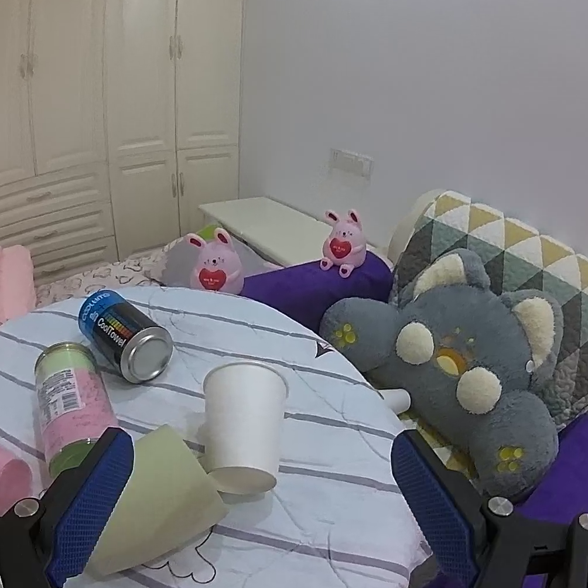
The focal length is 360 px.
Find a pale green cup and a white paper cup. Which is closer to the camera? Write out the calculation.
Pale green cup: at (156, 504), depth ≈ 18.9 cm
White paper cup: at (243, 425), depth ≈ 24.8 cm
Comparison: 18.9 < 24.8
Answer: pale green cup
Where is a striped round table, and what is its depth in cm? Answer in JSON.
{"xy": [267, 580], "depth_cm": 20.2}
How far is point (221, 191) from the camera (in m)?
2.060
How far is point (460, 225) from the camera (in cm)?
79.2
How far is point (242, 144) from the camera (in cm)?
190.4
